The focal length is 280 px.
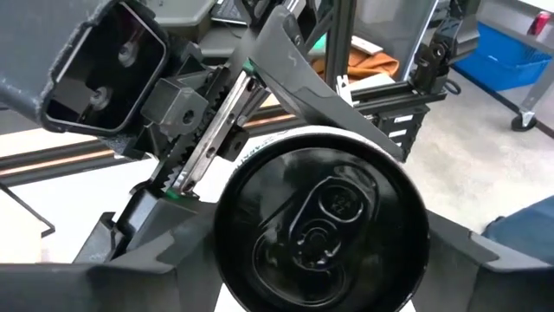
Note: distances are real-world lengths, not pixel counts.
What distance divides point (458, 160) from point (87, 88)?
6.184 ft

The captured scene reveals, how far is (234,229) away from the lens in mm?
86

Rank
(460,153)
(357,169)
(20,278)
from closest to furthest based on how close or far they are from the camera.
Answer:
(20,278) → (357,169) → (460,153)

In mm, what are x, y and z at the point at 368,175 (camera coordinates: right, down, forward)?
(26, 5, 83)

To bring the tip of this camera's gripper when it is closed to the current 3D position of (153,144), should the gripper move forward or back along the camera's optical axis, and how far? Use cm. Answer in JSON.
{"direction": "forward", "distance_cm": 2.3}

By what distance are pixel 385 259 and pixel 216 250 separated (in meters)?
0.050

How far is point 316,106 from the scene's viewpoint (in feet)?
0.383

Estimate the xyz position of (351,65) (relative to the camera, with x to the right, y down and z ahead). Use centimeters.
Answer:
(26.5, -34.0, 102.0)

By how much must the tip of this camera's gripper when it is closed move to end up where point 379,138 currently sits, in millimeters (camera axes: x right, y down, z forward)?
(32, -28, 7)

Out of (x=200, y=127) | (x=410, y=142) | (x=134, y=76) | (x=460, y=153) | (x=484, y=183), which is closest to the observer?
(x=134, y=76)

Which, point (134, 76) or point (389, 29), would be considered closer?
point (134, 76)

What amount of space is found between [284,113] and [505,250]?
22.62 inches

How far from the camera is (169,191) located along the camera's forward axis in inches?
5.39

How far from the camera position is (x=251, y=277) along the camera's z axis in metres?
0.086

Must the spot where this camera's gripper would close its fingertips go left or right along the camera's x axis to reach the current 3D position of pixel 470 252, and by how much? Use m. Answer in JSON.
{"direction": "right", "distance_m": 0.033}

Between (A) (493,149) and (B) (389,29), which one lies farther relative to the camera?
(A) (493,149)

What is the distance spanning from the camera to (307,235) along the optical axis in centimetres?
8.4

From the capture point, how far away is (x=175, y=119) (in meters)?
0.125

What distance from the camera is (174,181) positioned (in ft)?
0.460

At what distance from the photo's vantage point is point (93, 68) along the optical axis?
0.324 feet

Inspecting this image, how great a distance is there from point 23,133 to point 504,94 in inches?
103.46

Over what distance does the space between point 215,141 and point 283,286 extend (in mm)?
85

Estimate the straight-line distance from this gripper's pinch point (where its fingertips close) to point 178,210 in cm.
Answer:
5.6

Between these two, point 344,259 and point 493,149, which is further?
point 493,149

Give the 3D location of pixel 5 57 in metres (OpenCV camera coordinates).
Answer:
(-0.083, -0.031, 0.084)

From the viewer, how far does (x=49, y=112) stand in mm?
91

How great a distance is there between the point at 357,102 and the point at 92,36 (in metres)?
0.608
